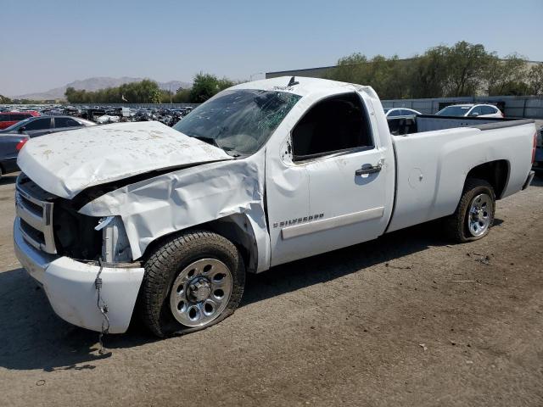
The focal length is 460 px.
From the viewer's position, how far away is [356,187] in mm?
4367

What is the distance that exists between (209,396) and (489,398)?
5.81ft

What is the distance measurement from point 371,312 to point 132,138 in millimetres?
2535

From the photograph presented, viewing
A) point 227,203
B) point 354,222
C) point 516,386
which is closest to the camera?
point 516,386

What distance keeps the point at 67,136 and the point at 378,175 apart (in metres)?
2.92

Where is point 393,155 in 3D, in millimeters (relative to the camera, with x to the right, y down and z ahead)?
(1229, -484, 4633)

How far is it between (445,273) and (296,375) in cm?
249

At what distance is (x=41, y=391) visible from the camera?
2.97 metres

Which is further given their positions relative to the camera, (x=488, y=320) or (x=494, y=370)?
(x=488, y=320)

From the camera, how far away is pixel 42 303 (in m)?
4.22

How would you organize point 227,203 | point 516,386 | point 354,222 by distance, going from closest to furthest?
point 516,386 → point 227,203 → point 354,222

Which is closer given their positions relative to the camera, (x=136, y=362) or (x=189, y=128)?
(x=136, y=362)

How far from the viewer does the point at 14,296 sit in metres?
4.39

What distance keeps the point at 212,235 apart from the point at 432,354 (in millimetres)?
1882

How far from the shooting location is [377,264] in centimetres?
519

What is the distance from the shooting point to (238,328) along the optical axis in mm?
3760

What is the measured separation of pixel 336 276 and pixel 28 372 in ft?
9.55

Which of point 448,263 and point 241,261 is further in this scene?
point 448,263

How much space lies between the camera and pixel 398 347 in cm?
349

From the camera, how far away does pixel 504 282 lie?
4664 mm

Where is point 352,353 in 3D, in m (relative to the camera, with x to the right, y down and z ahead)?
(0.60, 1.11, 3.40)

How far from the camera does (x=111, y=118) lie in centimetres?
3005

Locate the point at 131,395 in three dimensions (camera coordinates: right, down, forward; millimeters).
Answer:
(-891, 1227, 2930)
